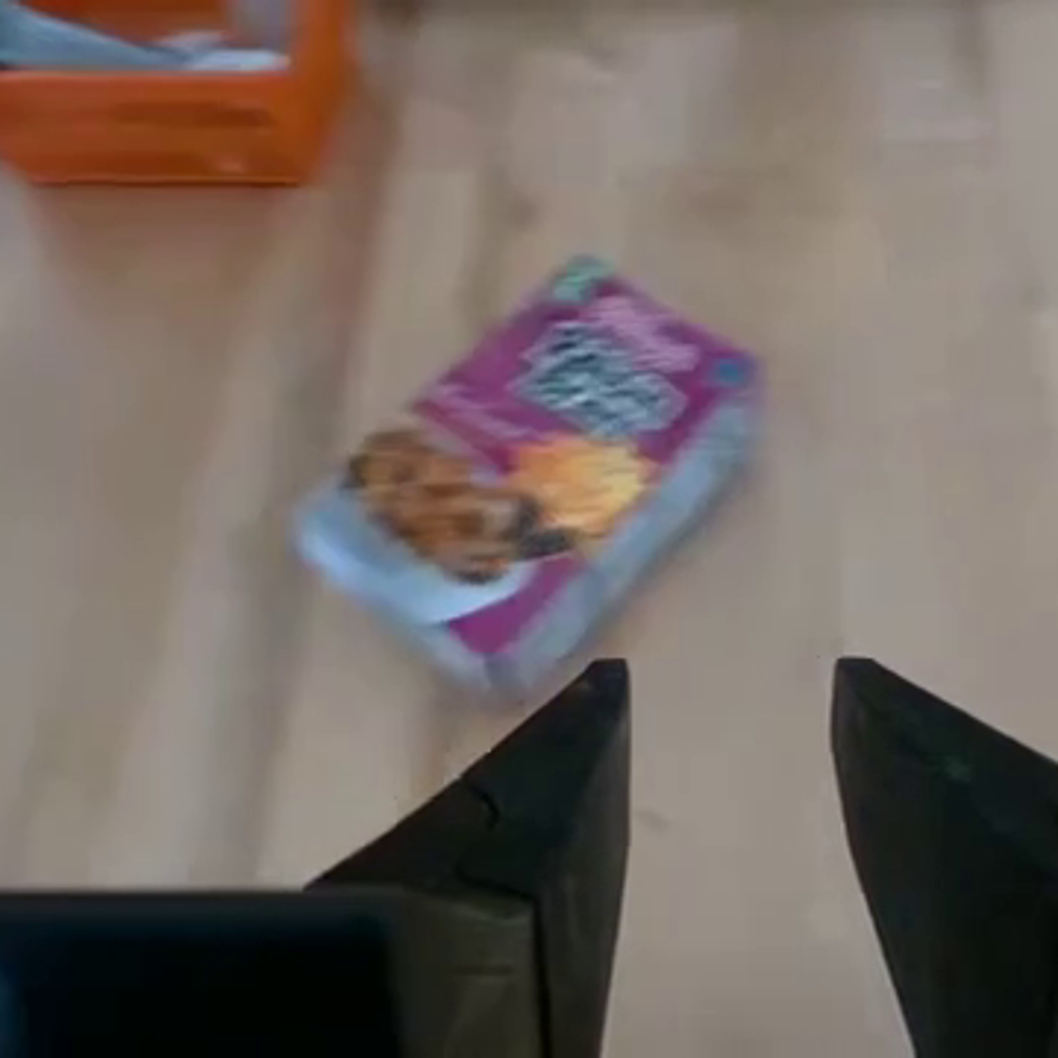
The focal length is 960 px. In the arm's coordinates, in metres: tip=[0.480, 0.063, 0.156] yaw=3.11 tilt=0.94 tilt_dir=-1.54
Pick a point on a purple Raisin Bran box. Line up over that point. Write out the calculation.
Purple Raisin Bran box: at (492, 524)
Going straight down, the gripper lands at: (728, 938)
Error right in the image ~ -0.057 m
Error up in the image ~ 0.092 m
Image right, in the arm's axes = (cos(yaw), sin(yaw)) = (cos(3.11), sin(3.11)) = (-1.000, 0.032)
Image up, in the arm's axes = (-sin(yaw), cos(yaw)) = (-0.032, -1.000)
Move = error right * image right + error up * image up = -0.057 * (-1.000, 0.032) + 0.092 * (-0.032, -1.000) = (0.054, -0.094) m
New position = tip + move = (0.480, 0.063) + (0.054, -0.094) = (0.534, -0.031) m
Length of the move = sqrt(0.054**2 + (-0.094)**2) = 0.108 m
Already lined up (within 0.02 m)? 0.108 >= 0.02, so no
